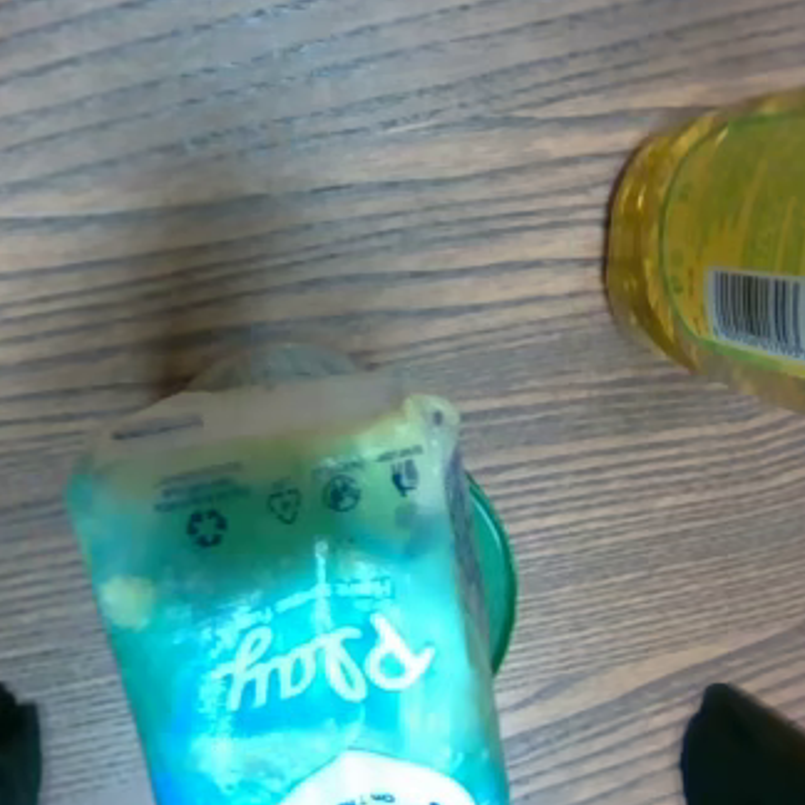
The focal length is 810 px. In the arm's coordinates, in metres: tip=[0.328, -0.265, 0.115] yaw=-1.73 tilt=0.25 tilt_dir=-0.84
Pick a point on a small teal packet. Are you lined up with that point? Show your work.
Small teal packet: at (267, 503)
Spot straight below the gripper: (311, 676)
Offset right in the image ≈ -0.005 m
Offset up in the image ≈ 0.023 m
Image right, in the arm's axes = (cos(yaw), sin(yaw)) = (cos(-1.73), sin(-1.73)) = (-0.159, -0.987)
Image up, in the arm's axes = (-sin(yaw), cos(yaw)) = (0.987, -0.159)
Move = offset right × image right + offset up × image up = -0.005 × (-0.159, -0.987) + 0.023 × (0.987, -0.159) = (0.023, 0.001) m
Goal = tip + move = (0.328, -0.265) + (0.023, 0.001) = (0.351, -0.264) m
Distance to move = √(0.023² + 0.001²) = 0.023 m
Lined up (within 0.02 m)? 0.023 ≥ 0.02, so no
